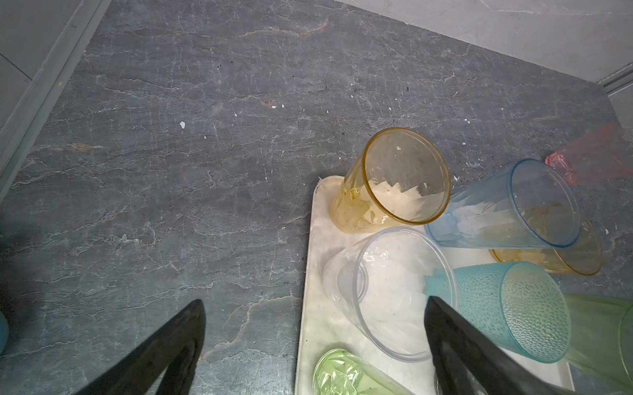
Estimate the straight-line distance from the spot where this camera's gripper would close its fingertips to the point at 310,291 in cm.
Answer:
19.2

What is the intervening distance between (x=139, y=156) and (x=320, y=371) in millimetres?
326

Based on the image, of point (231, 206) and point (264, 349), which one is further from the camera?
point (231, 206)

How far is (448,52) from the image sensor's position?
48.5cm

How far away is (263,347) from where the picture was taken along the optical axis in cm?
24.9

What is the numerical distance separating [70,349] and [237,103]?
316 mm

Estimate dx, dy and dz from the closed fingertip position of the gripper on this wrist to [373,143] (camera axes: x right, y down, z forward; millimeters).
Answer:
(50, -88, 97)

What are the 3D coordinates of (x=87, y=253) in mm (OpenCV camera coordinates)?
(-248, 66, 241)

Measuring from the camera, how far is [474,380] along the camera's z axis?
0.220 feet

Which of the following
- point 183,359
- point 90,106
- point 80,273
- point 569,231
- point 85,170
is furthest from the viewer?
point 90,106

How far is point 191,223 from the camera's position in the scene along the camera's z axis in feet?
0.891

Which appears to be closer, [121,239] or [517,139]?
[121,239]

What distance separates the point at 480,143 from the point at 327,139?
30.2cm

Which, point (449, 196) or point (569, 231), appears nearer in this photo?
point (449, 196)

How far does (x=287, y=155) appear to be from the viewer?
0.327m

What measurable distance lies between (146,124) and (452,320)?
37.2 centimetres

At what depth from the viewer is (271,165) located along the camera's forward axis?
317 mm

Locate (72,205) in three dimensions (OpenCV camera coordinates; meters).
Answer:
(-0.276, 0.018, 0.251)

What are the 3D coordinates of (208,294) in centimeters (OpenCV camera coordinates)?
(-12.3, 11.3, 25.3)

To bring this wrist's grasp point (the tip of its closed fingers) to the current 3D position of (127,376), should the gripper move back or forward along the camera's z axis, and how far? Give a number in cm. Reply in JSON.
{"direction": "back", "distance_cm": 3.6}

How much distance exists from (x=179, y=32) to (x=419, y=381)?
1.887ft

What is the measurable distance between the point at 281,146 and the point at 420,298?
0.247 metres

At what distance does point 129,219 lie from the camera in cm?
25.9

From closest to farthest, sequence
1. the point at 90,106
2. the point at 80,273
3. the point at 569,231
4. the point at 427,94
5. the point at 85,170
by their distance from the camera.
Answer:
the point at 569,231, the point at 80,273, the point at 85,170, the point at 90,106, the point at 427,94

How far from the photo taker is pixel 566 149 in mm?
441

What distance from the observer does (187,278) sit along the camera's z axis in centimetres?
25.3

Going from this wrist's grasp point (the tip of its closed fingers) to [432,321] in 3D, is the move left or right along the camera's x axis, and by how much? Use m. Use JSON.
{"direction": "right", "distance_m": 0.048}
